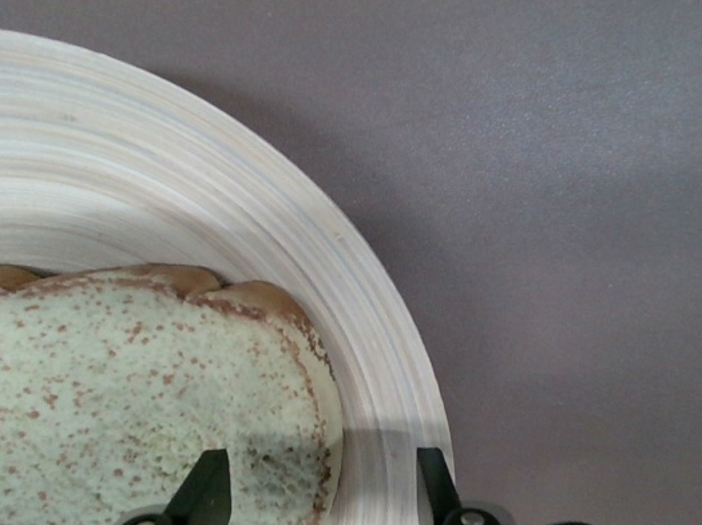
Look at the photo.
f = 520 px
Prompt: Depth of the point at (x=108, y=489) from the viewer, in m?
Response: 0.168 metres

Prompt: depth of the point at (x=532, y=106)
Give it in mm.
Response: 191 millimetres

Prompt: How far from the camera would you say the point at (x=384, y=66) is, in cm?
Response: 19.0 centimetres

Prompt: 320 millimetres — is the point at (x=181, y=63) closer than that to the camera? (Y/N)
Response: Y

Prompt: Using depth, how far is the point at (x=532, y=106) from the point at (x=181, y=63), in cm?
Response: 13.0 centimetres

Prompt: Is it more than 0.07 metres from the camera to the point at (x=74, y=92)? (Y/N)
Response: Y

